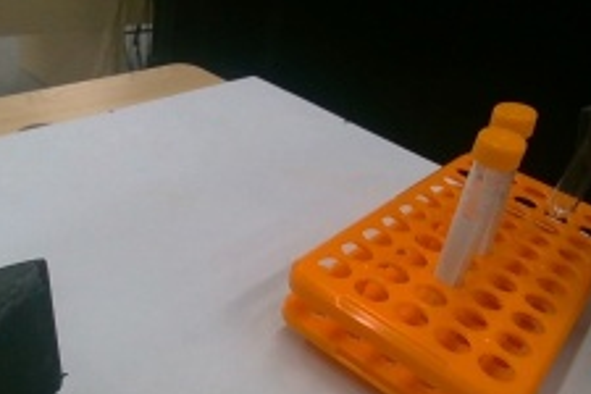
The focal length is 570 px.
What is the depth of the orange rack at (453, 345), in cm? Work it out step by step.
True span ~ 12.3 cm
Edge pixels: (350, 227), (561, 344)
Span in the image = sqrt((561 - 350)**2 + (344 - 227)**2) = 241 px
Depth = focal length * true span / span in the image = 570 * 12.3 / 241 = 29.1 cm
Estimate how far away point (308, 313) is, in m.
0.30
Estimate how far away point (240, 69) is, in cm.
149.6
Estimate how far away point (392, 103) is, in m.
1.22
